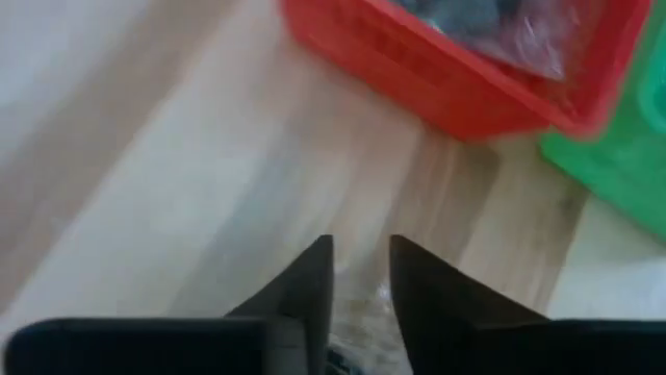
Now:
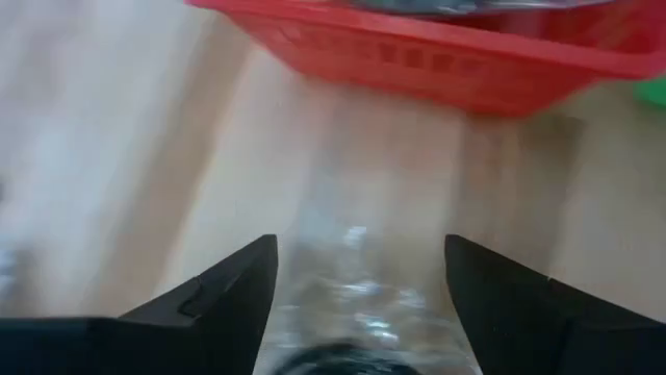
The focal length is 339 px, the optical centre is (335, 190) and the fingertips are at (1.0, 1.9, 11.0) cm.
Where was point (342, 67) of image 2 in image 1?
[344, 46]
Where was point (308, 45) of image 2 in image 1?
[327, 12]
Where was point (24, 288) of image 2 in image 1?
out of view
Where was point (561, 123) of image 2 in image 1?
[487, 156]
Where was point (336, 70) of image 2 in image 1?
[334, 49]
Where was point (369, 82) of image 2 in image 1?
[355, 68]
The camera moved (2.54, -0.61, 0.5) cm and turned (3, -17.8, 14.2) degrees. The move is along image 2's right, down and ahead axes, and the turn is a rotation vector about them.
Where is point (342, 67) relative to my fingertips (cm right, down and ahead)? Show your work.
Same point in image 1: (344, 46)
Lens distortion: small
With the camera's turn undone = (344, 46) rotated by (-3, 17.8, -14.2) degrees = (416, 50)
Shift in x = 416 - 342 = 74 px
Pixels from centre = 416 - 335 = 81 px
Depth = (focal length * move right - pixels from centre * move ahead) / shift = (339 * 2.54 - 81 * 0.5) / 74 = (861.06 - 40.5) / 74 = 820.56 / 74 = 11.1 cm
Right of the camera = (x - centre x) * depth / focal length = (342 - 335) * 11.1 / 339 = 0.2 cm
Down from the camera = (y - centre y) * depth / focal length = (67 - 190) * 11.1 / 339 = -4.0 cm
Offset = (right, down, depth) - fingertips = (0.2, -4.0, 11.1) - (1.0, 1.9, 11.0) = (-0.8, -5.9, 0.1) cm
Would closing now pinch that exact spot? no
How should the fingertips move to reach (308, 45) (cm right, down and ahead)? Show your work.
Same point in image 1: (327, 12)
Lens distortion: small
With the camera's turn undone = (327, 12) rotated by (-3, 17.8, -14.2) degrees = (391, 25)
Shift in x = 391 - 308 = 83 px
Pixels from centre = 391 - 335 = 56 px
Depth = (focal length * move right - pixels from centre * move ahead) / shift = (339 * 2.54 - 56 * 0.5) / 83 = (861.06 - 28) / 83 = 833.06 / 83 = 10.0 cm
Right of the camera = (x - centre x) * depth / focal length = (308 - 335) * 10.0 / 339 = -0.8 cm
Down from the camera = (y - centre y) * depth / focal length = (45 - 190) * 10.0 / 339 = -4.3 cm
Offset = (right, down, depth) - fingertips = (-0.8, -4.3, 10.0) - (1.0, 1.9, 11.0) = (-1.8, -6.2, -1.0) cm
Would closing now pinch that exact spot? no
